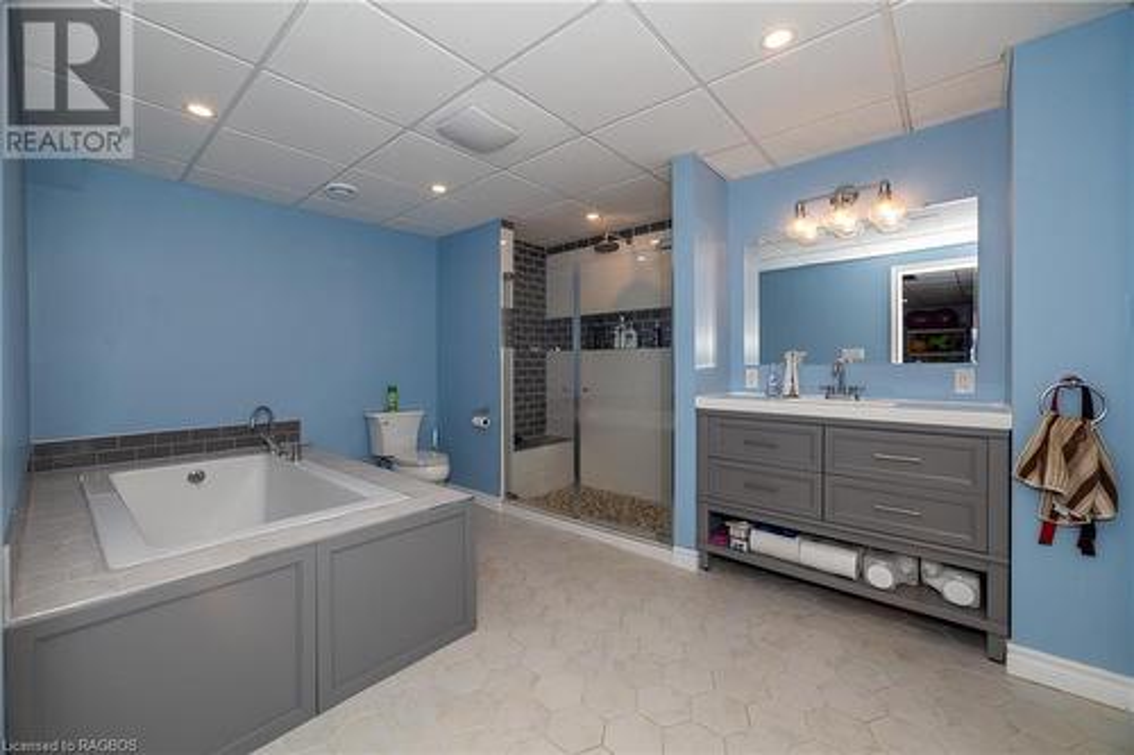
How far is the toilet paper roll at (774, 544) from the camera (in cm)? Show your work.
Endpoints: (748, 538), (799, 550)
Physical size ≈ 27.1 cm
Size in pixels = √((799 - 748)² + (550 - 538)²) = 52 px
Focal length ≈ 460 px
Depth = focal length · physical size / size in pixels = 460 · 27.1 / 52 = 239.7 cm
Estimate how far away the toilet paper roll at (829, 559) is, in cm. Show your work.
Endpoints: (798, 548), (859, 565)
Physical size ≈ 30.1 cm
Size in pixels = √((859 - 798)² + (565 - 548)²) = 63 px
Depth = focal length · physical size / size in pixels = 460 · 30.1 / 63 = 219.8 cm
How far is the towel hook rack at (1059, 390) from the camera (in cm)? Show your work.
Endpoints: (1038, 397), (1107, 408)
Physical size ≈ 24.4 cm
Size in pixels = √((1107 - 1038)² + (408 - 397)²) = 70 px
Depth = focal length · physical size / size in pixels = 460 · 24.4 / 70 = 160.3 cm
